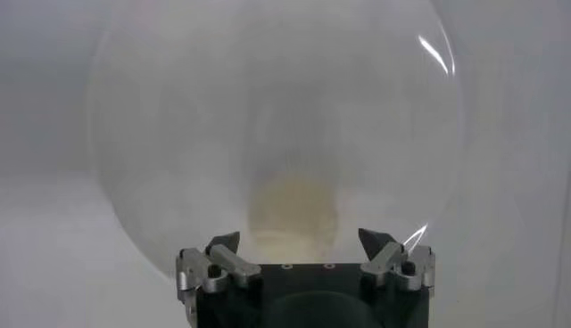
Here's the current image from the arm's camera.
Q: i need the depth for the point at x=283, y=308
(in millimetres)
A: 129 millimetres
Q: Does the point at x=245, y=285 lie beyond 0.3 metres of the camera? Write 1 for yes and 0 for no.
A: 0
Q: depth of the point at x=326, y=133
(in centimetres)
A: 26.4 centimetres
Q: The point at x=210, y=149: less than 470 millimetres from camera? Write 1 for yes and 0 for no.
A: 1
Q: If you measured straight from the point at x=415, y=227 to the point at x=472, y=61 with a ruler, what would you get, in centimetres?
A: 17.8 centimetres
